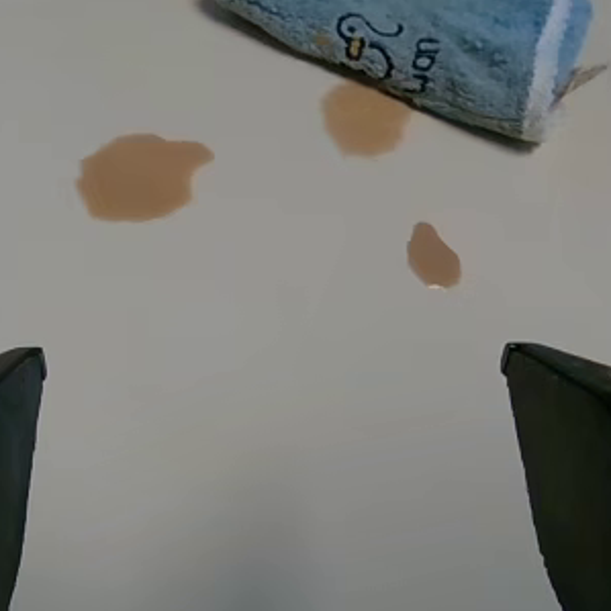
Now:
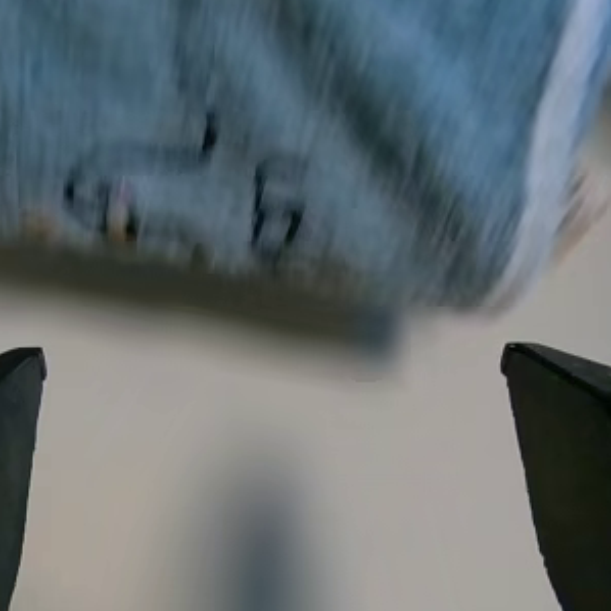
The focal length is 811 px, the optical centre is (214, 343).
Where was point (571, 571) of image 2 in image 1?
on the gripper
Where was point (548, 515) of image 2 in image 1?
on the gripper
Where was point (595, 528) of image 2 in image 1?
on the gripper
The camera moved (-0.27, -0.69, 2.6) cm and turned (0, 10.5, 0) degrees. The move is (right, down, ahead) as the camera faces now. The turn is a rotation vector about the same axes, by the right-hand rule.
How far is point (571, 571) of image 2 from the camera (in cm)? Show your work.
Match in image 1: it moves with the camera, so can't triangulate
Depth: about 9.9 cm
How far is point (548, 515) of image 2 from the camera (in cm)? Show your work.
Match in image 1: it moves with the camera, so can't triangulate
Depth: about 10.6 cm
